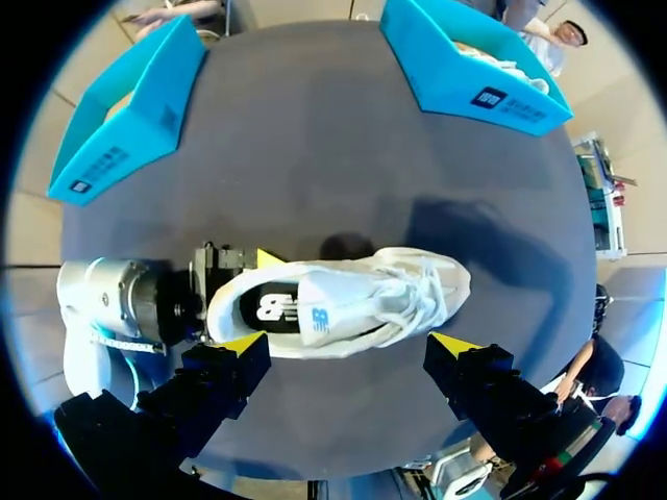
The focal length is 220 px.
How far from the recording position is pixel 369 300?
0.634ft

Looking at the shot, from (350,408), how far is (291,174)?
0.344m

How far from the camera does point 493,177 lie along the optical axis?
1.001ft

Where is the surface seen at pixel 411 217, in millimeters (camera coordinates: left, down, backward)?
(-85, -53, -285)

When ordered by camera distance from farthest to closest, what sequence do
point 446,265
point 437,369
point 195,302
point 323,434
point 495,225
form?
point 495,225, point 323,434, point 446,265, point 195,302, point 437,369

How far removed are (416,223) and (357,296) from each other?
151mm

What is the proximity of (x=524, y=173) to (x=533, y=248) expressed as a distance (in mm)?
155

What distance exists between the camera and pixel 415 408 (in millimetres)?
282

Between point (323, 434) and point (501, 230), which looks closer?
point (323, 434)

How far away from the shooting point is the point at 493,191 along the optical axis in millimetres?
304

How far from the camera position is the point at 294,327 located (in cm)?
22.4

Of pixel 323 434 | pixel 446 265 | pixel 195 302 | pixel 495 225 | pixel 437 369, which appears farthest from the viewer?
pixel 495 225

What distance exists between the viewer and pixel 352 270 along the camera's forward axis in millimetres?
184

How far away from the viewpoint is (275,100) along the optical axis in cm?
26.6

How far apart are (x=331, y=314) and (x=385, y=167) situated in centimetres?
21.0

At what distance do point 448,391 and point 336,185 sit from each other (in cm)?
25.6

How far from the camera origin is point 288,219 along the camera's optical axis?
267 millimetres

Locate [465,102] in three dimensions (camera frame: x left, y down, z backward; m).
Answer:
(-0.192, -0.252, -0.256)

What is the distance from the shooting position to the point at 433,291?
0.657 feet

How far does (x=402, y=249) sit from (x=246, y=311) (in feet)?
0.653

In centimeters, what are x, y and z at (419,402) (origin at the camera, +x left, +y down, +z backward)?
(-11.5, 23.6, -28.3)

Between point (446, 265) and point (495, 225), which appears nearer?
point (446, 265)

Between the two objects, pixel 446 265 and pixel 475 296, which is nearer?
pixel 446 265
